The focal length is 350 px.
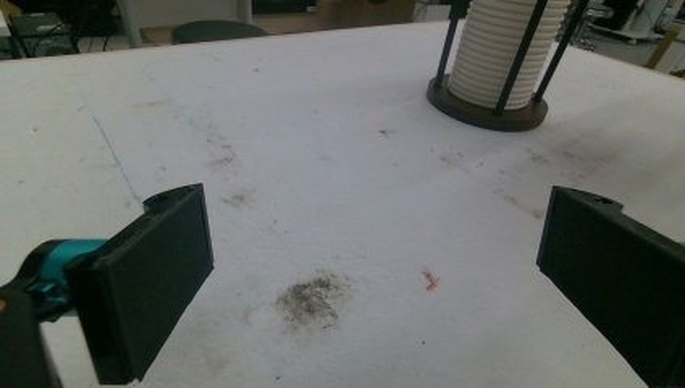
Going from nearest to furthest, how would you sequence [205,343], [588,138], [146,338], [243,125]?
[146,338]
[205,343]
[243,125]
[588,138]

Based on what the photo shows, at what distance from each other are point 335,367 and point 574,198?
0.315ft

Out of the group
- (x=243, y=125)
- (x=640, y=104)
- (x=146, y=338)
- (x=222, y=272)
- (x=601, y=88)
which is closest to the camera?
(x=146, y=338)

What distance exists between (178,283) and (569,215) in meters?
0.09

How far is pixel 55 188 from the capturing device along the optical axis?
18.3cm

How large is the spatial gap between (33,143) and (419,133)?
0.841 ft

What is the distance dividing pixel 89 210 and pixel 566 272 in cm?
20.0

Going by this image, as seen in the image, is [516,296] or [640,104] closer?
[516,296]

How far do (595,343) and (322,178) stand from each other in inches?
6.06

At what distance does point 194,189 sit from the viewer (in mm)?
94

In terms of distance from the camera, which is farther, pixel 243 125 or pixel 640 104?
pixel 640 104

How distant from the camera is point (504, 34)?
0.866 ft

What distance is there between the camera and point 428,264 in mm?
168

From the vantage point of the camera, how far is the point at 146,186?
191 millimetres

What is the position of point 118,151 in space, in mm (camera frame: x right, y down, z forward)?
(-138, -26, 215)

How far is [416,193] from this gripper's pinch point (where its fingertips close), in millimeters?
105

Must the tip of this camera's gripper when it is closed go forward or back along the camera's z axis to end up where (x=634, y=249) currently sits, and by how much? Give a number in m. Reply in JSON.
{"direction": "back", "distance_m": 0.055}

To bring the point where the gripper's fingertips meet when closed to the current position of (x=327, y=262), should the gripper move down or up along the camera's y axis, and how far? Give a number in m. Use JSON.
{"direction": "down", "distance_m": 0.024}

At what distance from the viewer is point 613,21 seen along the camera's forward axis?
347.6 cm

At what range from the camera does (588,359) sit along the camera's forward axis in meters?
0.14

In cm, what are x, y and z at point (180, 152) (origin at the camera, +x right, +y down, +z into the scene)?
(-10.2, -2.6, 22.0)

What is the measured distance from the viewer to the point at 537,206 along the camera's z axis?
0.706ft

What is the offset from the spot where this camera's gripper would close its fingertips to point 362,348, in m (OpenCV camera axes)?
(-0.002, 0.051, 0.019)

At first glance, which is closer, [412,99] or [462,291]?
[462,291]

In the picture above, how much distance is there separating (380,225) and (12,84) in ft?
0.99

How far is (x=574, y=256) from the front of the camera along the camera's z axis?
0.235 ft

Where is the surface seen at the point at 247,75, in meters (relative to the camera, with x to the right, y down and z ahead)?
(-0.090, -0.112, 0.330)
